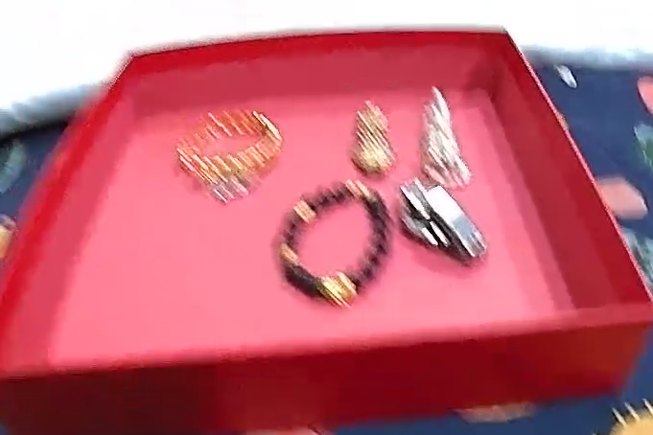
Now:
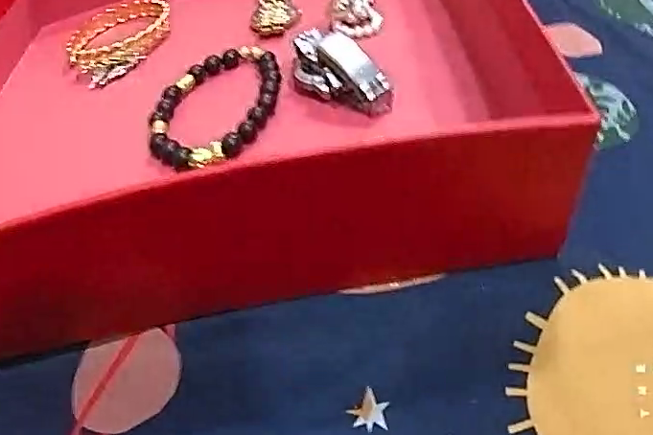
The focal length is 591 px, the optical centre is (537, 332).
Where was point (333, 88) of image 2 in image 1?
[441, 243]
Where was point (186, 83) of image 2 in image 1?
[304, 212]
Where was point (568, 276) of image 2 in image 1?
[622, 408]
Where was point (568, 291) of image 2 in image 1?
[622, 420]
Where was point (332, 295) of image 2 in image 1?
[451, 416]
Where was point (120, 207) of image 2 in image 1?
[318, 351]
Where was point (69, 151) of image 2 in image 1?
[200, 259]
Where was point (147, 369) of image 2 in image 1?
out of view
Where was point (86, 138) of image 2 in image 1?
[215, 249]
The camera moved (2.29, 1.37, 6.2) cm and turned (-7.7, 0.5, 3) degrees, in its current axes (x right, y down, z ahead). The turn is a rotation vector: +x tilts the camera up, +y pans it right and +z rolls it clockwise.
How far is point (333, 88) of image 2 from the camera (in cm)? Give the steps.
Match in image 1: (441, 243)
Lens distortion: too large to triangulate
Depth by eye: about 18.8 cm
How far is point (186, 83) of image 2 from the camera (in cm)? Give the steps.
Match in image 1: (304, 212)
Lens distortion: too large to triangulate
Depth by eye: about 18.7 cm
